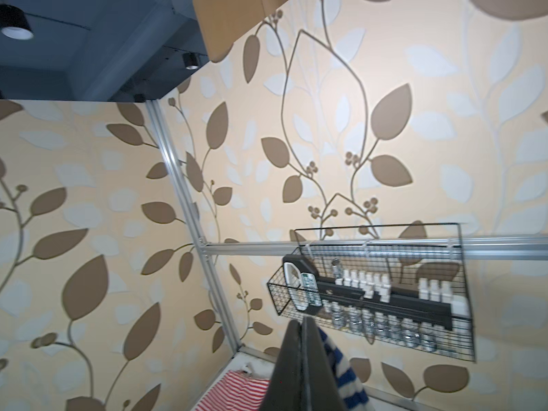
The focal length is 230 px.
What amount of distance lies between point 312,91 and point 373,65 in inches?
5.38

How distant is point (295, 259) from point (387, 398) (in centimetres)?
49.2

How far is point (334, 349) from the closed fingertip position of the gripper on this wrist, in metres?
0.016

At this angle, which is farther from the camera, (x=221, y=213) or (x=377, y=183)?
(x=221, y=213)

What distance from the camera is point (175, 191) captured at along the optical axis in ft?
2.987

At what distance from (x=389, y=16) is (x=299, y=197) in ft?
1.310

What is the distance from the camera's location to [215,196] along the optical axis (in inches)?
32.41

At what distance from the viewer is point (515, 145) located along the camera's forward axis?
12.69 inches

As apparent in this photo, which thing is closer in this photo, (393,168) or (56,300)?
(393,168)

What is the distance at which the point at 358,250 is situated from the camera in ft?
1.767

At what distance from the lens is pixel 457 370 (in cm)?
48.6

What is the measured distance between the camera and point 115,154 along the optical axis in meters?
0.779

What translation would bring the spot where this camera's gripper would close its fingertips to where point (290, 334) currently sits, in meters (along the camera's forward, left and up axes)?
(-0.012, 0.004, 0.005)

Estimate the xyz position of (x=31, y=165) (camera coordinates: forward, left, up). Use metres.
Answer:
(0.643, 0.593, 0.095)

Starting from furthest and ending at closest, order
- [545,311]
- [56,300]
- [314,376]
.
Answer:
[56,300] → [545,311] → [314,376]

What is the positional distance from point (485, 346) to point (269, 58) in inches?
30.15

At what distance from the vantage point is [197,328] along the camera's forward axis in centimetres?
92.3

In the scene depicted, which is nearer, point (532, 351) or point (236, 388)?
point (532, 351)

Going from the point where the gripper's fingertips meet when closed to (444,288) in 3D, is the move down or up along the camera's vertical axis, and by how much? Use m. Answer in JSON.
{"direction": "down", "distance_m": 0.064}

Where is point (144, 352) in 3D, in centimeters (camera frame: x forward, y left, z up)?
(78.6, 40.0, -43.2)

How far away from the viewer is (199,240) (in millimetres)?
936

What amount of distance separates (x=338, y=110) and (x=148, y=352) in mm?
883

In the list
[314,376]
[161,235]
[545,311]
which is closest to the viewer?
[314,376]

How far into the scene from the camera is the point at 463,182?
0.378m

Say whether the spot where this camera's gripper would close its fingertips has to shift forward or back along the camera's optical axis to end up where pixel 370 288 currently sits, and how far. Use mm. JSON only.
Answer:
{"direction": "forward", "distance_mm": 275}

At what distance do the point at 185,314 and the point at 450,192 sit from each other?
2.975 ft

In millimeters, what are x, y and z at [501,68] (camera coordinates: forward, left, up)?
(309, -350, 198)
